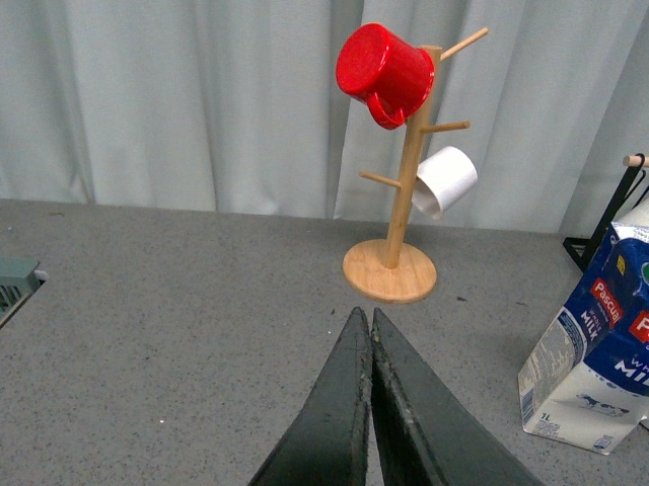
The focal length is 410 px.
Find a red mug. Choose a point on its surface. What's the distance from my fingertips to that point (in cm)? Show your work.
Where the fingertips would meet: at (364, 322), depth ≈ 10.2 cm
Red mug: at (386, 73), depth ≈ 35.8 cm
Forward = object depth − fingertip depth = 35.8 − 10.2 = 25.6 cm
Right of the fingertips ≈ 4.6 cm
Down from the fingertips ≈ -17.4 cm
Straight-line distance = √(forward² + right² + down²) = √(25.6² + 4.6² + (-17.4)²) = 31.3 cm
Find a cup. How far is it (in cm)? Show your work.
Pixel: (447, 174)
Opposite edges: (414, 205), (466, 156)
Apparent span = √((466 − 414)² + (205 − 156)²) = 71 px
Real span ≈ 9.1 cm
Depth = focal length × real span ÷ apparent span = 410 × 9.1 ÷ 71 = 52.5 cm
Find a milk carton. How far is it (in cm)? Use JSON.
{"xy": [584, 375], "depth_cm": 31.3}
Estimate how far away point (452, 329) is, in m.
0.49
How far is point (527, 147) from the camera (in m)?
0.60
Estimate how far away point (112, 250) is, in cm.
56.8
